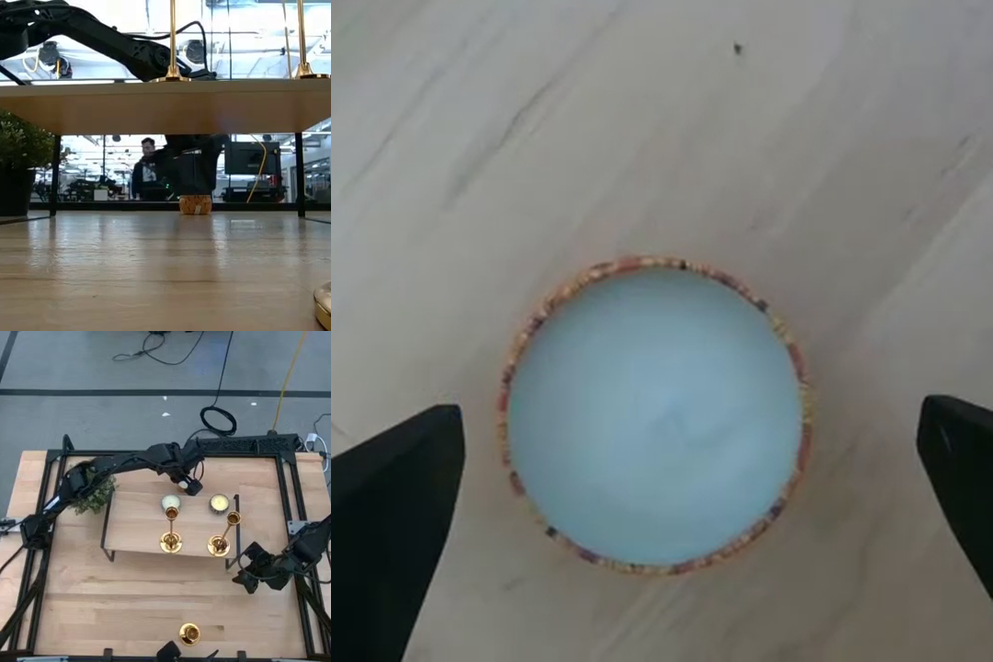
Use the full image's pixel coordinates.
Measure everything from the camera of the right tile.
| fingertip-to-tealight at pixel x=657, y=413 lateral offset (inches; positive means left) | +0.2 |
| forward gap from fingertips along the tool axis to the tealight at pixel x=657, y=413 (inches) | 0.5 |
